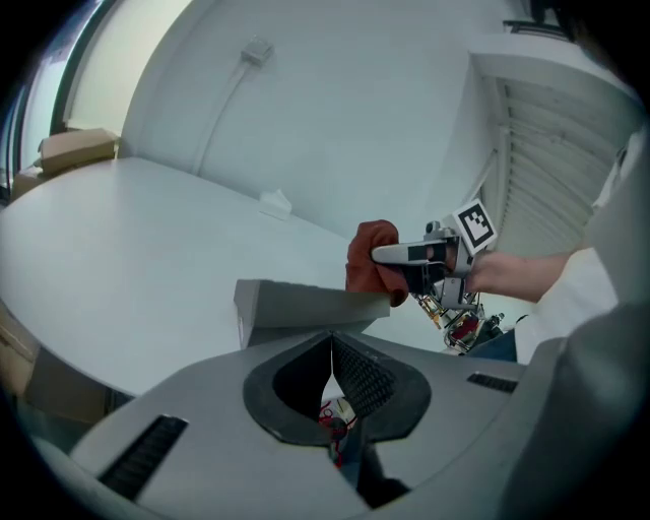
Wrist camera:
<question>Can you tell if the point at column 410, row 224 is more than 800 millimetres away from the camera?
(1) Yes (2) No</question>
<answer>(1)</answer>
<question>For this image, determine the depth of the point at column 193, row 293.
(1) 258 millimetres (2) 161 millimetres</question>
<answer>(2)</answer>
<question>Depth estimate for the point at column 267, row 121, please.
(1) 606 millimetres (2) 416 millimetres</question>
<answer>(2)</answer>
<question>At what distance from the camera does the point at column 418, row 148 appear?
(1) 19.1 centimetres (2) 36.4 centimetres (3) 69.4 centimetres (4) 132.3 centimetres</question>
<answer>(3)</answer>
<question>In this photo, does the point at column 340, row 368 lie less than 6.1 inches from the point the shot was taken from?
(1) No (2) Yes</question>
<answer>(2)</answer>
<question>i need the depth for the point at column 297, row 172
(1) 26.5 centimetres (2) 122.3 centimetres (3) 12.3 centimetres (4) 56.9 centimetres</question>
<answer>(4)</answer>
